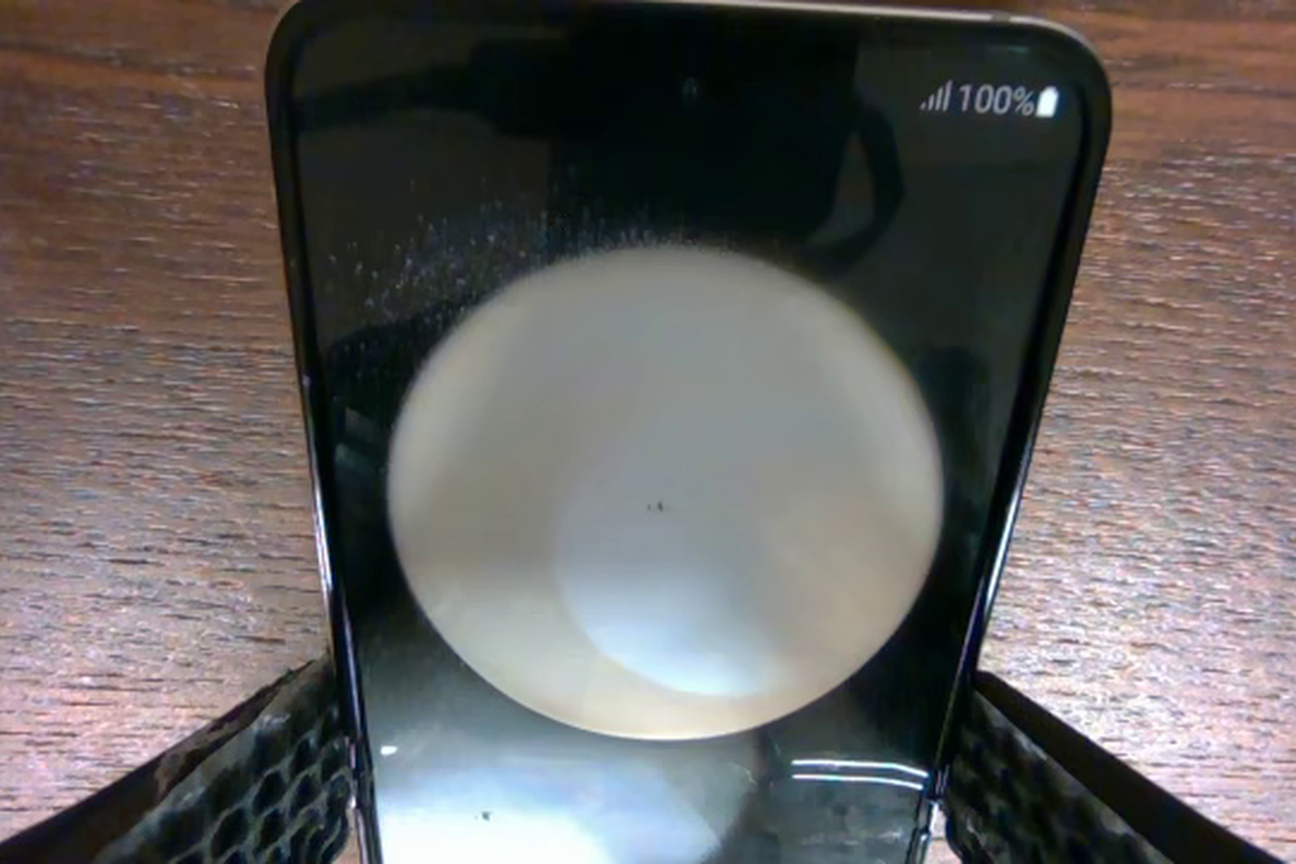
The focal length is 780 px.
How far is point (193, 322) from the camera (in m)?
0.081
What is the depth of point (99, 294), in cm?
8.0
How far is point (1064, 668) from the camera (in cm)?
9.6
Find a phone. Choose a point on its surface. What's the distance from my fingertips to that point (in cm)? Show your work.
Where the fingertips would meet: pixel (655, 709), depth: about 9.5 cm
Phone: pixel (850, 142), depth: about 6.5 cm
Ahead = object depth - fingertip depth = 6.5 - 9.5 = -3.0 cm
Right of the fingertips: about 1.7 cm
Down from the fingertips: about -5.8 cm
Distance = sqrt(ahead^2 + right^2 + down^2) = sqrt((-3.0)^2 + 1.7^2 + (-5.8)^2) = 6.7 cm
